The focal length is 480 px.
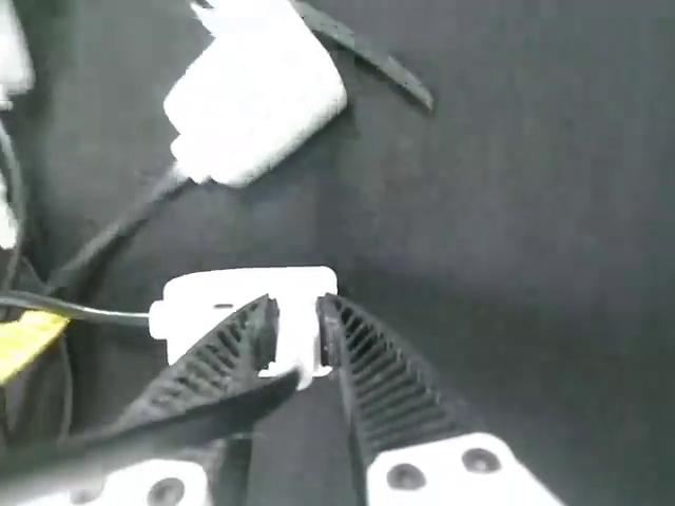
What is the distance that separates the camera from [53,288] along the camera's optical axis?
6.76 inches

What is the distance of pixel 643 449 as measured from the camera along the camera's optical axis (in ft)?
0.461

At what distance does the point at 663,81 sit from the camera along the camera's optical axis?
13.9 centimetres

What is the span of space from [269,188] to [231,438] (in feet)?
0.301

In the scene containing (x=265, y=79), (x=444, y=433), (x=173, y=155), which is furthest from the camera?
(x=173, y=155)

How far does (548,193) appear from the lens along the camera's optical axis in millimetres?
145

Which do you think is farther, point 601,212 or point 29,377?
point 29,377

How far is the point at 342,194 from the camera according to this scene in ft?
0.511

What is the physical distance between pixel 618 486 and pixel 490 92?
0.124 meters

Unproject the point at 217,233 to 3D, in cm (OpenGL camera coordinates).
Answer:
(-3.9, 0.4, -16.3)

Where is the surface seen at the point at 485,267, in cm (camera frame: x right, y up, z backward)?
(4.8, -0.7, -14.8)

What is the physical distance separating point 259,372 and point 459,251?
0.246 ft

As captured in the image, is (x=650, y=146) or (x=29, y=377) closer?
(x=650, y=146)

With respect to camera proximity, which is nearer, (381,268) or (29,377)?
(381,268)

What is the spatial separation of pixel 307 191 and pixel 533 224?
0.233ft

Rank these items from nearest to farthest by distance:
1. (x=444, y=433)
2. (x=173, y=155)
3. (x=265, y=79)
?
(x=444, y=433), (x=265, y=79), (x=173, y=155)

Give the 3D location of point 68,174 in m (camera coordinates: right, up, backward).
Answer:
(-0.094, 0.026, -0.172)

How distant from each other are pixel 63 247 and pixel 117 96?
0.187 ft

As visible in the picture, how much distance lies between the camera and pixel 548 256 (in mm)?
145

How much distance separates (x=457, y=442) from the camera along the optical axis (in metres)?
0.080

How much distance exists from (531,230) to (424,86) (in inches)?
2.18

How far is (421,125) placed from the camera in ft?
0.496

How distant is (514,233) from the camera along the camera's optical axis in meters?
0.147
